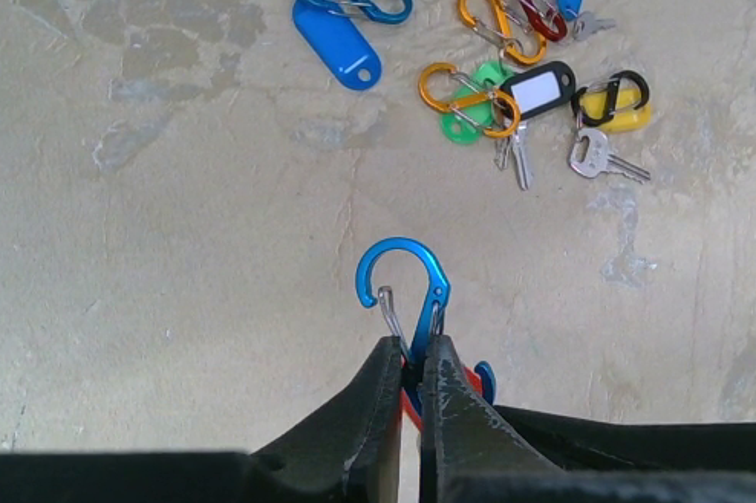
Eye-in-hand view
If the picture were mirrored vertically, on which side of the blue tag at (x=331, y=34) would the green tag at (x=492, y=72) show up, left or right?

right

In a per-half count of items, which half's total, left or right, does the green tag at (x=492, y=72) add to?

right

